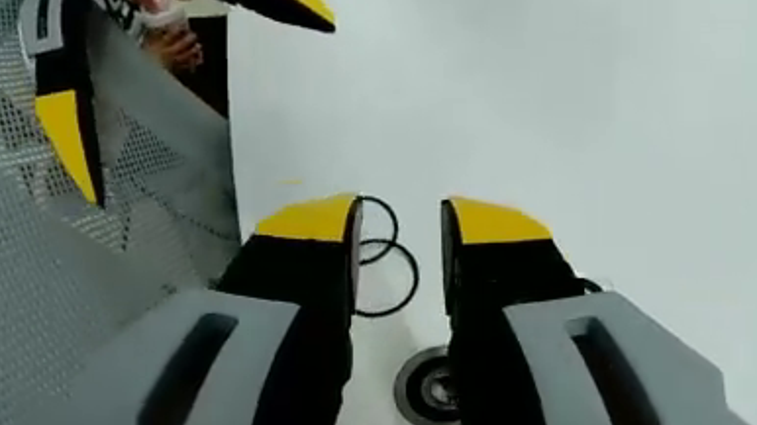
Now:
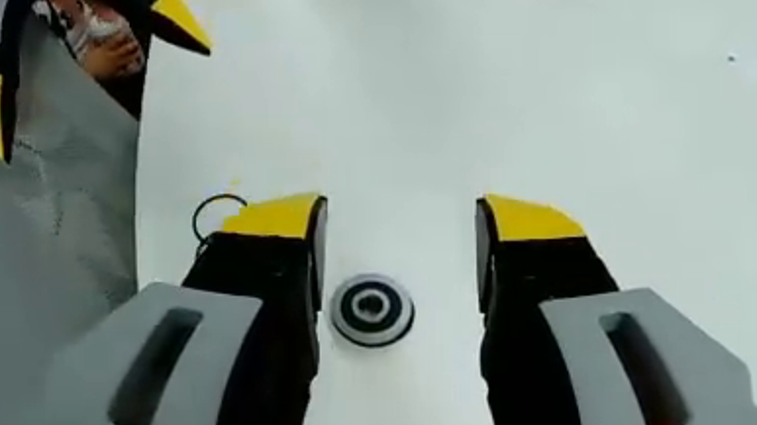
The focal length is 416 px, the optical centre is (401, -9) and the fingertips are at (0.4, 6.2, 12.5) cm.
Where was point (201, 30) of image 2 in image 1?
[319, 1]
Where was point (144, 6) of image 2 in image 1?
out of view
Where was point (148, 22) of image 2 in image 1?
out of view
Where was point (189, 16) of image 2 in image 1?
out of view
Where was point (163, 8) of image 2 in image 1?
out of view
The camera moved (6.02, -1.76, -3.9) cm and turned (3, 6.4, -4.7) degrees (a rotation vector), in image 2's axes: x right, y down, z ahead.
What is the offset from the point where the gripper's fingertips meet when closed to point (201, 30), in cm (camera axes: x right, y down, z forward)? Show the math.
Same point in image 1: (319, 1)
Lens distortion: too large to triangulate
Depth ≈ 23.4 cm
Right of the camera ≈ -12.4 cm
Down from the camera ≈ 2.4 cm
From the fingertips = (right, down, depth) − fingertips = (-12.4, 2.4, 23.4) − (0.4, 6.2, 12.5) = (-12.8, -3.8, 10.9) cm
If I closed now, would that point be between the fingertips? no
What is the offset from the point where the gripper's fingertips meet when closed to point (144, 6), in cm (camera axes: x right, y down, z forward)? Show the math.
Same point in image 1: out of view, so can't triangulate
Depth ≈ 22.4 cm
Right of the camera ≈ -16.1 cm
Down from the camera ≈ 1.0 cm
From the fingertips = (right, down, depth) − fingertips = (-16.1, 1.0, 22.4) − (0.4, 6.2, 12.5) = (-16.5, -5.2, 9.9) cm
If I closed now, would that point be between the fingertips? no
